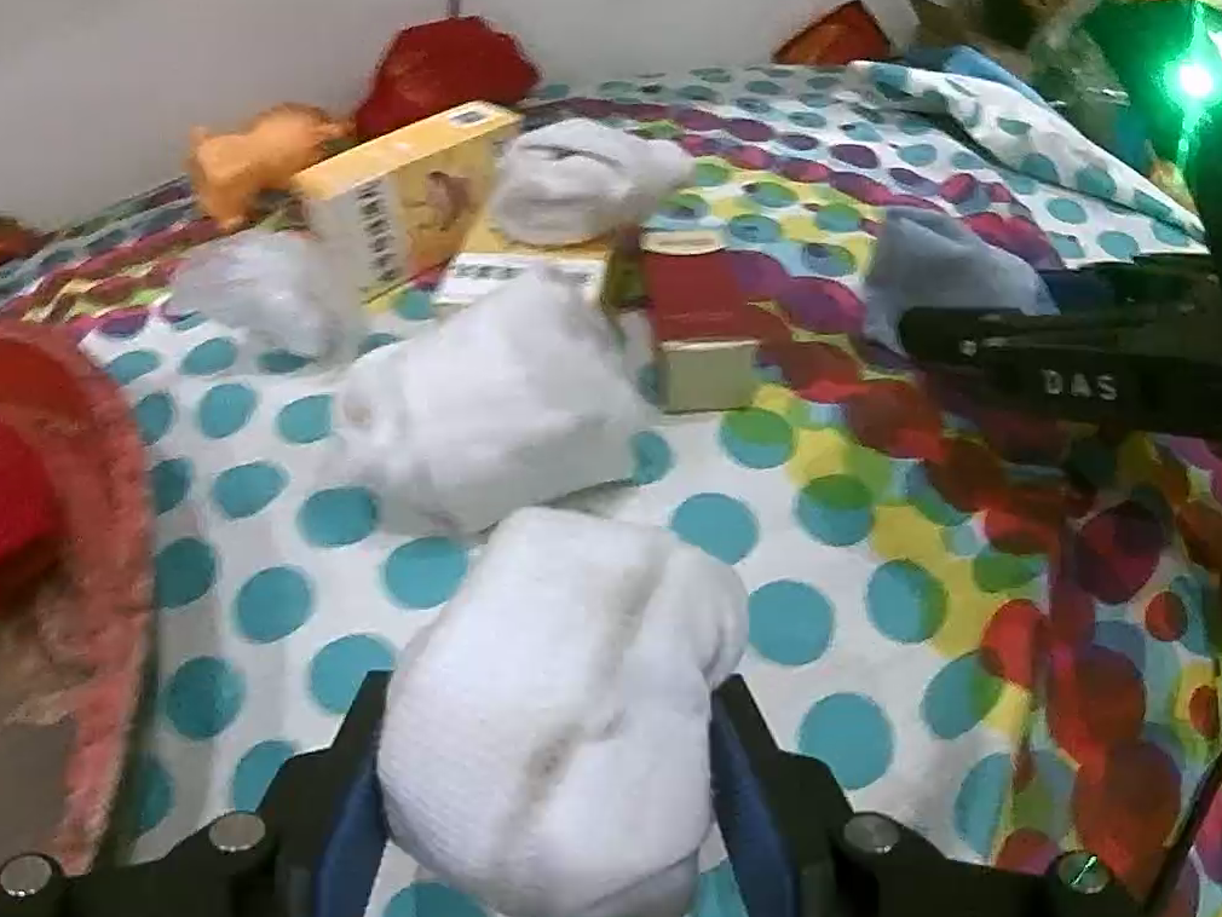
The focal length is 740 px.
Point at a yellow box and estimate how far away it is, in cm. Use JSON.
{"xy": [393, 203], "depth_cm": 25.1}
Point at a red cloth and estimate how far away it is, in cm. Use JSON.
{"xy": [433, 67], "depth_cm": 32.1}
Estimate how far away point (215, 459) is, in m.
0.225
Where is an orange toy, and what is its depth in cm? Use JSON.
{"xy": [252, 160], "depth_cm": 30.0}
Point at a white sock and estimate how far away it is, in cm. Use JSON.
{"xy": [541, 755], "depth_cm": 8.9}
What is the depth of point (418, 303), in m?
0.269
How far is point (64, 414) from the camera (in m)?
0.238
